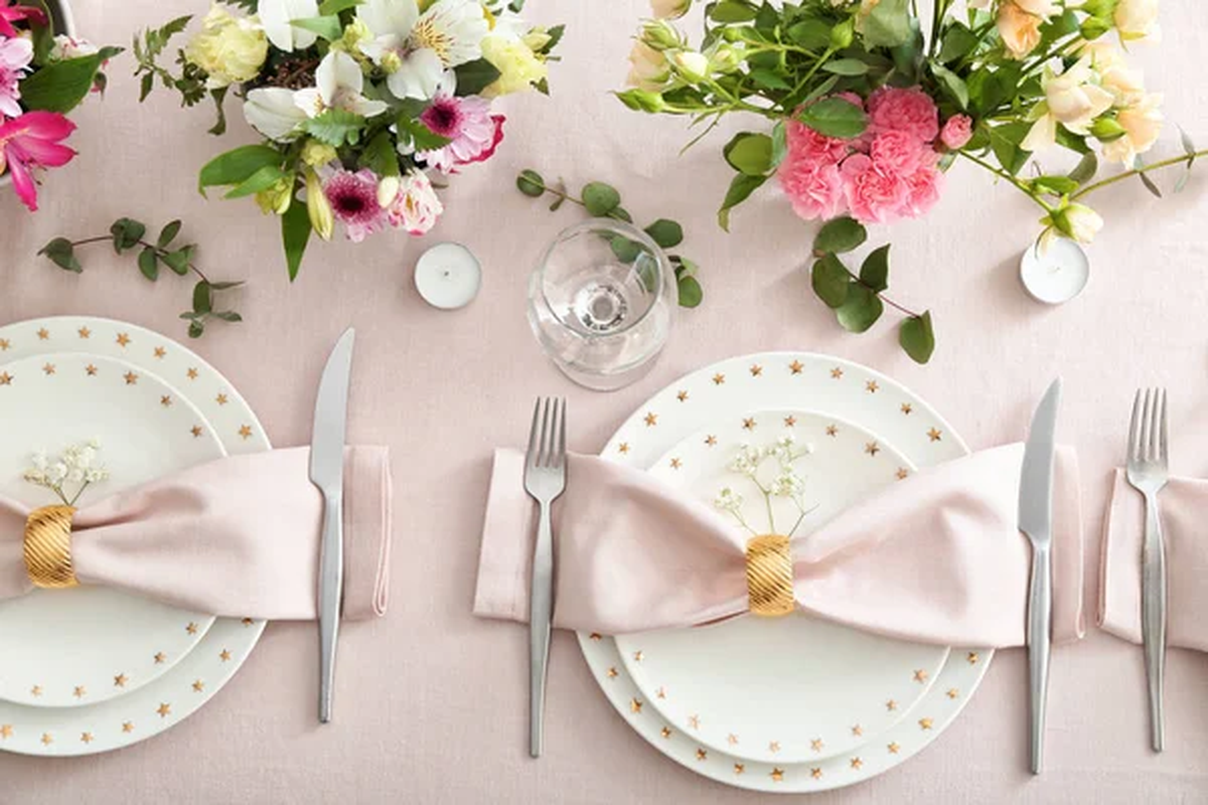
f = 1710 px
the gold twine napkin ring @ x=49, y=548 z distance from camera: 98.3 cm.
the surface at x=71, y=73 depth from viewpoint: 92.0 cm.
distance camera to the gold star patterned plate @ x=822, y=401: 101.9 cm.
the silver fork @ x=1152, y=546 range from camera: 100.5 cm.
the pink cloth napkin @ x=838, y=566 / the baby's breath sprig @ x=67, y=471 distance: 46.1 cm.
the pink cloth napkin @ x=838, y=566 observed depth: 99.3 cm.
